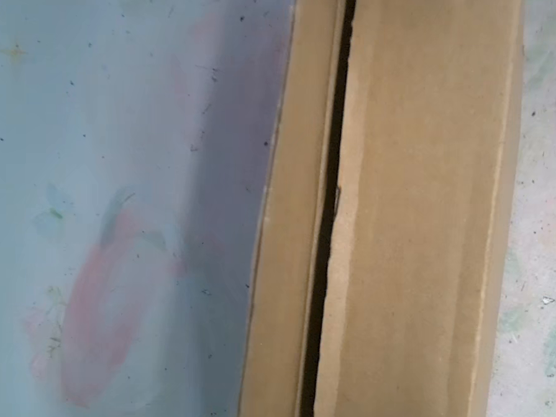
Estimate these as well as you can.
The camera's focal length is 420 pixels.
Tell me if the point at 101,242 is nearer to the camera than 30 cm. no
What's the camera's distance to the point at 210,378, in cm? 32.9 cm
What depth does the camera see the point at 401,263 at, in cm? 11.8 cm
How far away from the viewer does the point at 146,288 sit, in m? 0.368 m
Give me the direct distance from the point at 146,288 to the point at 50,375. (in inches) 4.9 in
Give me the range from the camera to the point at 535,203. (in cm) 25.2 cm
